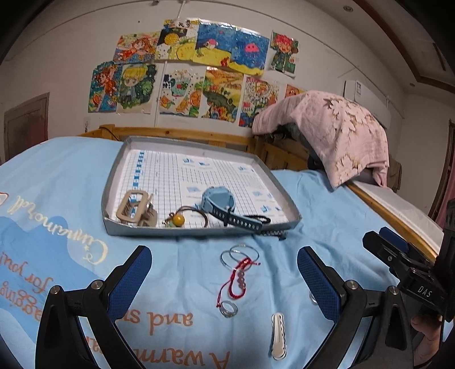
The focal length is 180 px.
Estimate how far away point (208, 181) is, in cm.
37.4
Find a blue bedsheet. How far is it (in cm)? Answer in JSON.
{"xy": [158, 317], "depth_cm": 13.5}
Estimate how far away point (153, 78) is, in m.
0.87
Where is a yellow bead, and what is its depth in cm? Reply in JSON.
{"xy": [177, 219], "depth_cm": 24.3}
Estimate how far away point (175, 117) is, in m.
1.04
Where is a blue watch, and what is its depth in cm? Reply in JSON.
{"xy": [218, 201], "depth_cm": 28.6}
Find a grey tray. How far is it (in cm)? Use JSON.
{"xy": [135, 142], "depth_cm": 36.1}
